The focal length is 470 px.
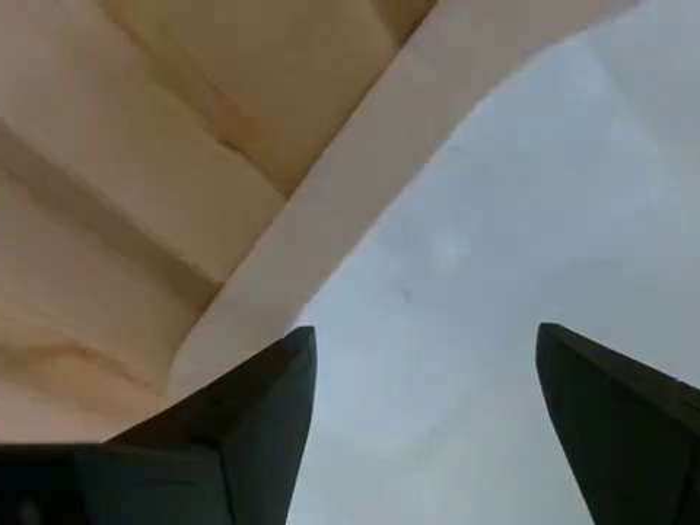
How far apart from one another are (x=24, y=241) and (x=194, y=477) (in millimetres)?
113

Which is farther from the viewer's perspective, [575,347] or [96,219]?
[96,219]

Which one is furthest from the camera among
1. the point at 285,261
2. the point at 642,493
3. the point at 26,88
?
the point at 285,261

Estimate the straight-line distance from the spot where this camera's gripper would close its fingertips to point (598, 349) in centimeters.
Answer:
3.4

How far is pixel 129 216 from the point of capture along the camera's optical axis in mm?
138

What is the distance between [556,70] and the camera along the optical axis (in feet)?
0.471

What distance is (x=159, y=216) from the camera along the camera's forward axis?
0.461ft

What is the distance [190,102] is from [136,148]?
0.74 inches

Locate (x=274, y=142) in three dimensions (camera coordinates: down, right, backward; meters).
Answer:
(-0.034, -0.021, -0.136)

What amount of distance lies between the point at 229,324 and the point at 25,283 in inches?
2.29

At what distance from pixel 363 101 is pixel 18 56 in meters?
0.081

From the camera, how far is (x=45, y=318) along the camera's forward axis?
0.149 metres

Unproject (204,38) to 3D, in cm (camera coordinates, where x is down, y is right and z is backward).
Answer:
(-5.4, -3.5, -11.8)

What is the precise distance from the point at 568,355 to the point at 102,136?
0.398ft

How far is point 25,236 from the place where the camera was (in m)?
0.135

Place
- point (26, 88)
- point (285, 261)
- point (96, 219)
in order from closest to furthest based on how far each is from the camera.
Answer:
1. point (26, 88)
2. point (96, 219)
3. point (285, 261)

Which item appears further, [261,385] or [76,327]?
[76,327]

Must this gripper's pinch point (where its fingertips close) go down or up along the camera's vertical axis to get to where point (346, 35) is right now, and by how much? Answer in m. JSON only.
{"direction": "up", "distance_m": 0.079}

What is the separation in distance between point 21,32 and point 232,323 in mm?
95

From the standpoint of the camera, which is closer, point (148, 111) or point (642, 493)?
point (642, 493)

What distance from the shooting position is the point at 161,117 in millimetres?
126

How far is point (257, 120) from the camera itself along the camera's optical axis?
13.2 centimetres

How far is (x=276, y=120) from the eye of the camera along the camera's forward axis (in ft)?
0.436

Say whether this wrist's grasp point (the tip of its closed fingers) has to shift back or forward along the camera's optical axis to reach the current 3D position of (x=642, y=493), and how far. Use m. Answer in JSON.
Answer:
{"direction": "back", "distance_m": 0.042}

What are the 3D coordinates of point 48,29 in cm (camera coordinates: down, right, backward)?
(-5.2, -6.6, -11.1)

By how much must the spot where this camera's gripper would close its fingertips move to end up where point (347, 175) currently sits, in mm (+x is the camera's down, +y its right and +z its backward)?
(-46, -21, -38)

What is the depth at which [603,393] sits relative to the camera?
0.248ft
